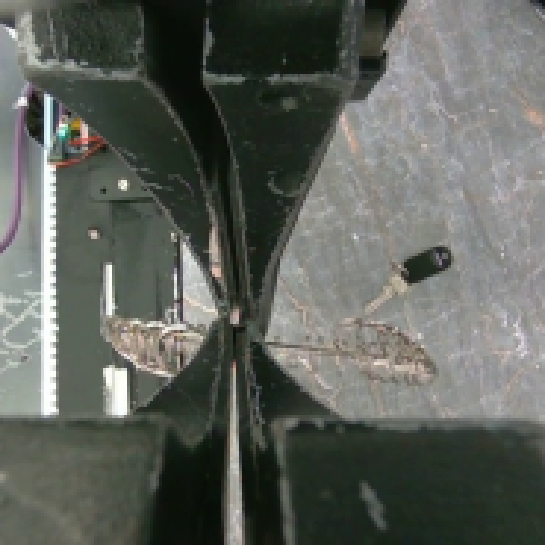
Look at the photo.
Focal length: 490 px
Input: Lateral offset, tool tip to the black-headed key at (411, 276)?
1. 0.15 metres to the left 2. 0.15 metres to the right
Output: 2
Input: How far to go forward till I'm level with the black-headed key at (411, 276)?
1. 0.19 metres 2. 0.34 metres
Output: 1
